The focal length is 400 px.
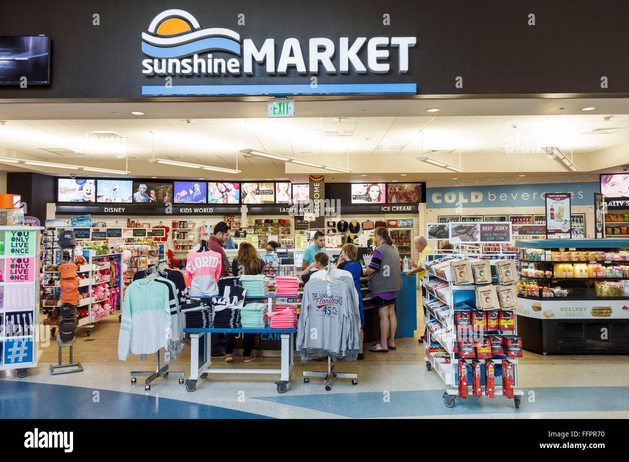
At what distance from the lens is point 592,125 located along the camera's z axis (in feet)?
25.3

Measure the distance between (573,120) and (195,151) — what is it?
8462mm

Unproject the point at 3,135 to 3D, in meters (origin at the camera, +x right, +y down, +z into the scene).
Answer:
(-6.77, -2.09, 8.69)

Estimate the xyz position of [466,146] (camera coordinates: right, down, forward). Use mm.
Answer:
(3751, -2100, 9867)

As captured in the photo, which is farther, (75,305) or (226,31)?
(75,305)

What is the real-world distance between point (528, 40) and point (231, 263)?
225 inches

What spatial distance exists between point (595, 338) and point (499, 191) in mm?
7802

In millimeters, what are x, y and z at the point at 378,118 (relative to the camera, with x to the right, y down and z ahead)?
(1154, -2049, 7234)

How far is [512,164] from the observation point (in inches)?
432

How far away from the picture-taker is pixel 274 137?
8938mm

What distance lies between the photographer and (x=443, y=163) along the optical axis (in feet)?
31.2

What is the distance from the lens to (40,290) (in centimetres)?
765

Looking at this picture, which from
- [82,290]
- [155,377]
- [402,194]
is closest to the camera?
[155,377]

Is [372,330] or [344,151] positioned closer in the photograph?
[372,330]

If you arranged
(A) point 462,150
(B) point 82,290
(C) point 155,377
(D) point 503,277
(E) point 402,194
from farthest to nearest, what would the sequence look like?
(E) point 402,194
(A) point 462,150
(B) point 82,290
(C) point 155,377
(D) point 503,277

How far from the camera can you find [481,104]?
16.4 feet

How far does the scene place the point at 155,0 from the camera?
4738mm

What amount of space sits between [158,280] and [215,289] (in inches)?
26.5

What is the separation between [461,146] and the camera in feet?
32.4

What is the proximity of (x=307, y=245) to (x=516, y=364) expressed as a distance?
15.2 feet

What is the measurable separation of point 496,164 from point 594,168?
2610 millimetres

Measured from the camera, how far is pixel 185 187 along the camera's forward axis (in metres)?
13.0

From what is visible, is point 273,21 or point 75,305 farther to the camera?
point 75,305
